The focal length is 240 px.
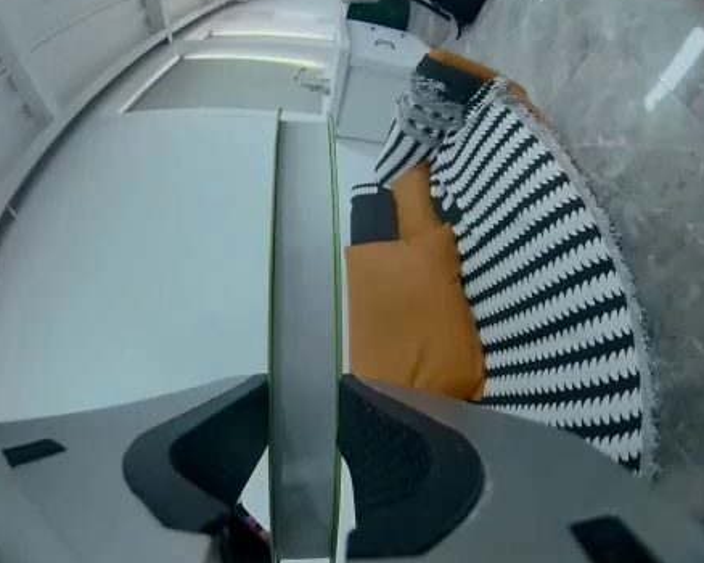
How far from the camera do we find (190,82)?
1.561m

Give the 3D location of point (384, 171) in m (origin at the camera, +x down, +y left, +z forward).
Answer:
(-0.476, -0.156, 1.014)

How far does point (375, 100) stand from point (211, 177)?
946 millimetres

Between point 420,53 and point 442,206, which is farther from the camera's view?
point 420,53

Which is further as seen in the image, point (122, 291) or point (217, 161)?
point (217, 161)

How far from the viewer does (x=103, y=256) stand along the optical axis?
737 millimetres

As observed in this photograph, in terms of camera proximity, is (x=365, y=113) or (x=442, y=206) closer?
(x=442, y=206)

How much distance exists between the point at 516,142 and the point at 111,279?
1.480 m

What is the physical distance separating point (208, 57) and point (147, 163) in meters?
2.238

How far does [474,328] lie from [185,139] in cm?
166.3

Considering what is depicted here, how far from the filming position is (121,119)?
3.361 feet

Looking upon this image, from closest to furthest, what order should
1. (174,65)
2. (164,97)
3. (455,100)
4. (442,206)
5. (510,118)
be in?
(510,118) → (455,100) → (442,206) → (164,97) → (174,65)

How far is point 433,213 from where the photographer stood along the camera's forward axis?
2.823 feet

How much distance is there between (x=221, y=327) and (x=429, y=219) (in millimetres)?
843

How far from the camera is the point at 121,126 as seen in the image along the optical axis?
1005mm

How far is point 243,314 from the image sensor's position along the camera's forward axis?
833mm

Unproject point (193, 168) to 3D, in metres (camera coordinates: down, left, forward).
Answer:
(-0.587, 0.810, 1.011)

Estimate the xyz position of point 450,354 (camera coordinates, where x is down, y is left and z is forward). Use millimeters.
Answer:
(193, -262, 638)

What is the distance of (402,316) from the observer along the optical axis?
70.6 cm

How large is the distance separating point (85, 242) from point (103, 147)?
30.93 inches

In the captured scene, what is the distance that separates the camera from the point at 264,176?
108.6 centimetres

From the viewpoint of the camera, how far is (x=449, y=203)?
32.17 inches

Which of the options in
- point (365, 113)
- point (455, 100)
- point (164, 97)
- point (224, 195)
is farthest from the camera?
point (164, 97)
